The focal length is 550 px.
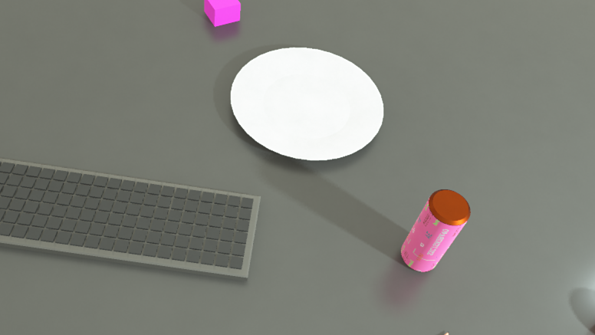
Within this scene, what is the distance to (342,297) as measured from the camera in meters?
0.73

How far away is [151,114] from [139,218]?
0.21 m

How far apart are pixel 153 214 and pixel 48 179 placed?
15.9 cm

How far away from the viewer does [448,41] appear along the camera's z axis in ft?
3.56

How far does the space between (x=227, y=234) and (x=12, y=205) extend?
0.29 meters

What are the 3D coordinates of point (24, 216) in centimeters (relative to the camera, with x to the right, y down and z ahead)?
(-36.2, 6.5, 72.2)

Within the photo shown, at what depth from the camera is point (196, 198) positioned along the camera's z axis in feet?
2.53

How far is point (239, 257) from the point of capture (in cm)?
72.5

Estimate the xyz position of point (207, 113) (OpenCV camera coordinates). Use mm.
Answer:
(-148, -90, 893)

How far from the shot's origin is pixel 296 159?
0.86 m

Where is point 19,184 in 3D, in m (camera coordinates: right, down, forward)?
(-0.385, 0.023, 0.753)

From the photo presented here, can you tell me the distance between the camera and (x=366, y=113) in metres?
0.92

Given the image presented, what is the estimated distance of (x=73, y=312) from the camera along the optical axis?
672 millimetres

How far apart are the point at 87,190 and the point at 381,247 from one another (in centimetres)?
42.2

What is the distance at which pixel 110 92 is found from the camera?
89.4 cm

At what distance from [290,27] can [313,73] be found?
13.5cm

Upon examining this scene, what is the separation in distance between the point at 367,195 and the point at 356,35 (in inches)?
14.80

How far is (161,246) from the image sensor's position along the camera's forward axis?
0.72m
